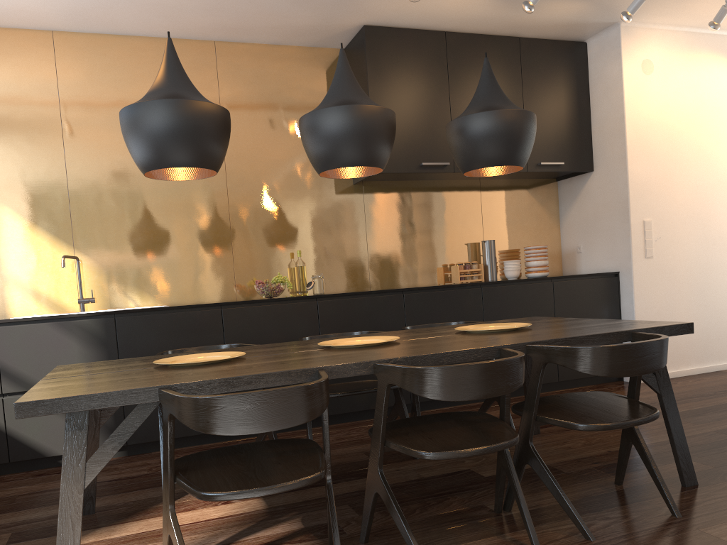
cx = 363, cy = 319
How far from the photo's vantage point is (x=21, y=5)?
383 cm

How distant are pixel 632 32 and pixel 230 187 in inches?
130

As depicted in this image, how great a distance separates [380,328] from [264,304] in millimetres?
824

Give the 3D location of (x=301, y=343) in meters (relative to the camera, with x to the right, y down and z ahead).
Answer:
(-0.29, 0.11, 2.95)

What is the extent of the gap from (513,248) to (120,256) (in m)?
3.22

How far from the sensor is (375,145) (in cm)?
252

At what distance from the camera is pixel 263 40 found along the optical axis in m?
4.64

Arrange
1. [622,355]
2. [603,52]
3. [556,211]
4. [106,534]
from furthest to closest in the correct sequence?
[556,211]
[603,52]
[106,534]
[622,355]

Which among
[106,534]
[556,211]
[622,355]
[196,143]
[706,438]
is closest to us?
[622,355]

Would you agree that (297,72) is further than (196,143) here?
Yes

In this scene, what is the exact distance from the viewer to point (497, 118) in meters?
2.69

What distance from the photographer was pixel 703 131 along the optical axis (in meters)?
5.12

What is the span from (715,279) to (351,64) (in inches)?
136

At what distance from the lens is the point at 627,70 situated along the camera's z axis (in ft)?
15.9

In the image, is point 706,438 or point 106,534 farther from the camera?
point 706,438

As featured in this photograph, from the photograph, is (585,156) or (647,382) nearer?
(647,382)

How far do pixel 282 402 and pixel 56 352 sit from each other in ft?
8.14

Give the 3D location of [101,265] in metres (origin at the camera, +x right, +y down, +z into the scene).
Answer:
(-1.82, -0.37, 4.36)

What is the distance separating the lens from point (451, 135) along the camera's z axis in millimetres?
2833

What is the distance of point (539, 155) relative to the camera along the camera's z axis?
5017 millimetres

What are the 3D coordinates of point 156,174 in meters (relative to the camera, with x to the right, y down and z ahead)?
(-0.83, -0.58, 2.51)

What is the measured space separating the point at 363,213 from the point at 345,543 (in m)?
3.20

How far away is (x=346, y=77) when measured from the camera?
2594 millimetres
